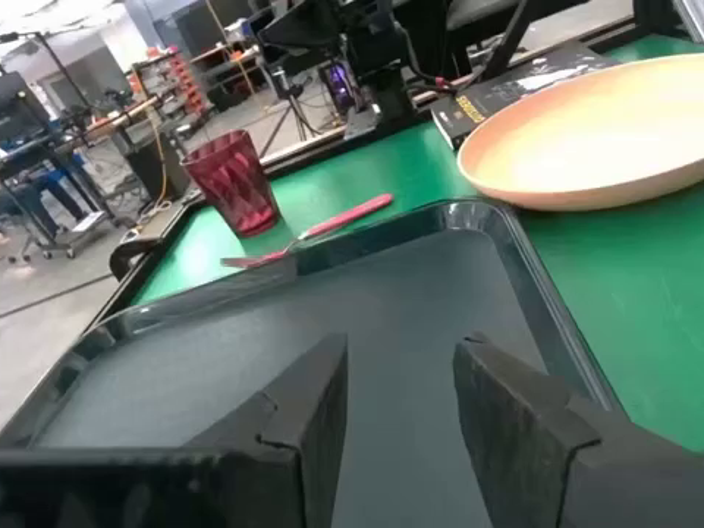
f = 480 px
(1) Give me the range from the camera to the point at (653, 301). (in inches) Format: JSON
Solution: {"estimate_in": 9.4}
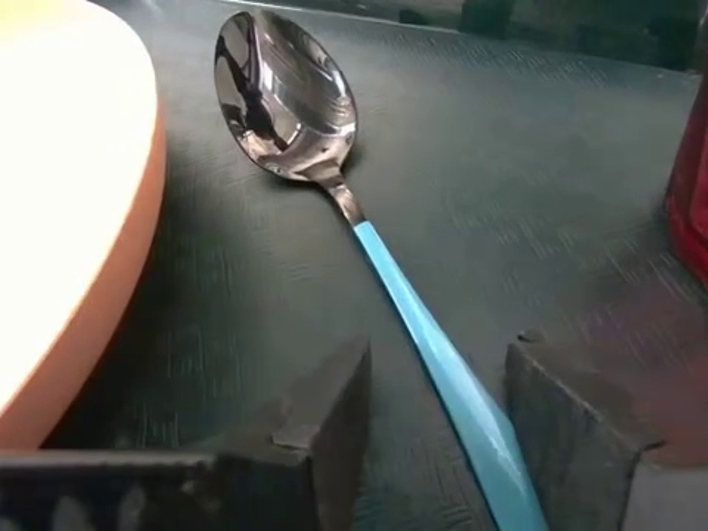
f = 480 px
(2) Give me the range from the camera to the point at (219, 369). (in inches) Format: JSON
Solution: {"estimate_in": 5.0}
